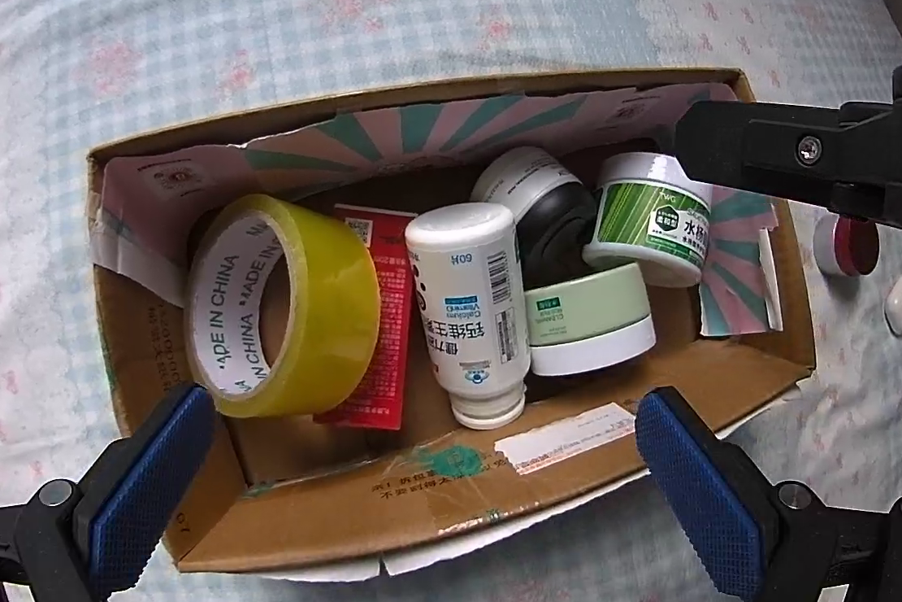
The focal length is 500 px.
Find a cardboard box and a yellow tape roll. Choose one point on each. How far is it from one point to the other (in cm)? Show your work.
Cardboard box: pixel (289, 491), depth ≈ 21.8 cm
Yellow tape roll: pixel (330, 340), depth ≈ 18.0 cm
Offset in the image plane ≈ 9.1 cm
Depth offset = 21.8 − 18.0 = 3.8 cm
Distance = √(offset in the image plane² + depth offset²) = √(9.1² + 3.8²) = 9.9 cm
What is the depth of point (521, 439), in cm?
22.0
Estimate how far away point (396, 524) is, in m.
0.17
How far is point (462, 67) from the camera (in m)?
0.29
